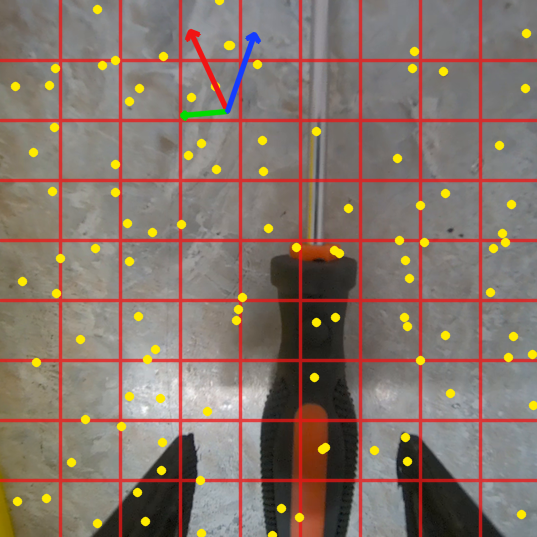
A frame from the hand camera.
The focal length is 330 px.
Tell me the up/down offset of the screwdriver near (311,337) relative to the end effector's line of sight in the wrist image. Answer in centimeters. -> up: 2.8 cm
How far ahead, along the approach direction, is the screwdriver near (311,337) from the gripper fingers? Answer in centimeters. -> 0.9 cm
